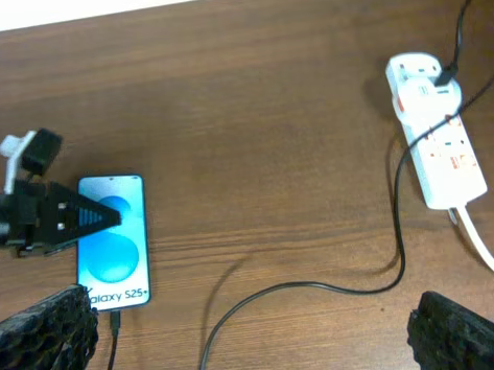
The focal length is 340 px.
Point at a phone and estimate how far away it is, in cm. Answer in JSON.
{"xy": [114, 261], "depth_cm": 37.4}
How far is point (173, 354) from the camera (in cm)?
36.0
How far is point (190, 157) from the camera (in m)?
0.445
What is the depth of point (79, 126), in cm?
47.6
